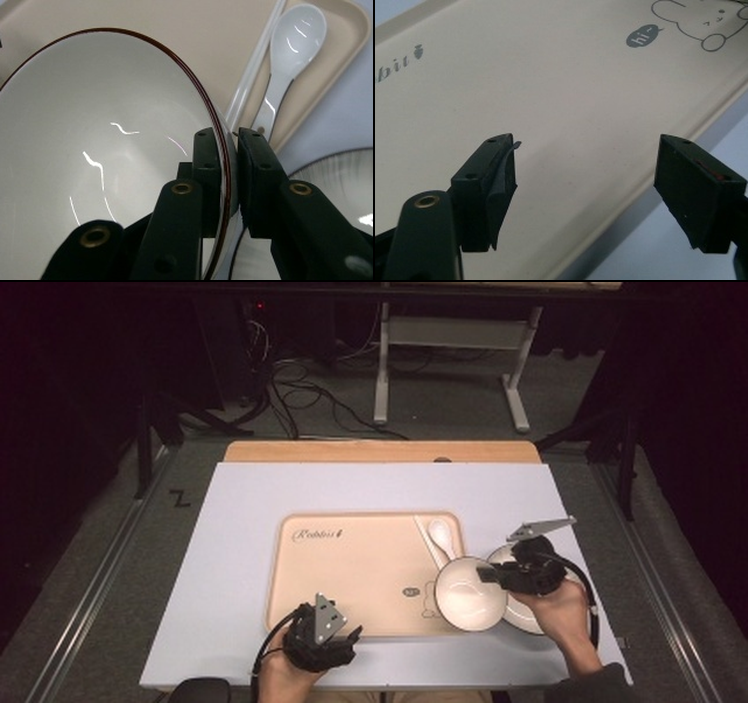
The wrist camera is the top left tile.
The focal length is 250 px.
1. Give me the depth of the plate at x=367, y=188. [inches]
6.3
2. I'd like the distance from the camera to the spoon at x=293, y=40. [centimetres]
20.7
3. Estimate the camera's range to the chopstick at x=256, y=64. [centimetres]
22.1
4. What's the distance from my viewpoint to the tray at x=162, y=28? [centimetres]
26.4
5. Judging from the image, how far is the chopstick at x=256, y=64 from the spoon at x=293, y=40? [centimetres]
3.6
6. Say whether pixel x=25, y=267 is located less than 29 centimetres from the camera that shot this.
Yes.
